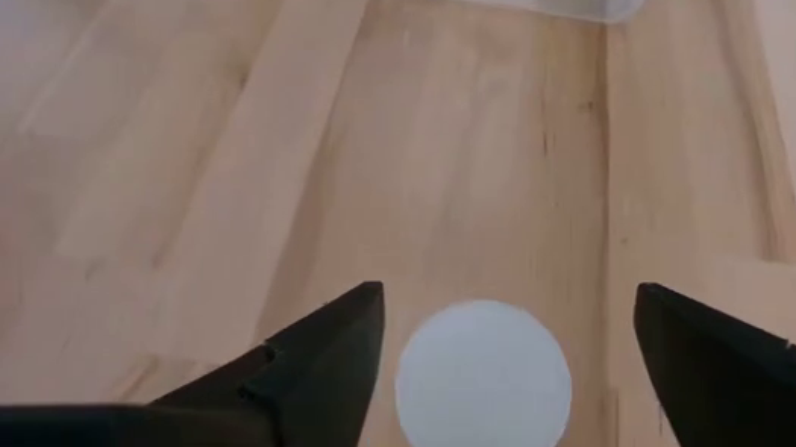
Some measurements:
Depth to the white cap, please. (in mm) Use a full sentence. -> The z-distance from the camera to the white cap is 124 millimeters.
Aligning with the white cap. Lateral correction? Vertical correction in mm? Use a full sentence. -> The lateral and vertical move bringing the gripper in line with the white cap is 7 millimeters left and 28 millimeters down.
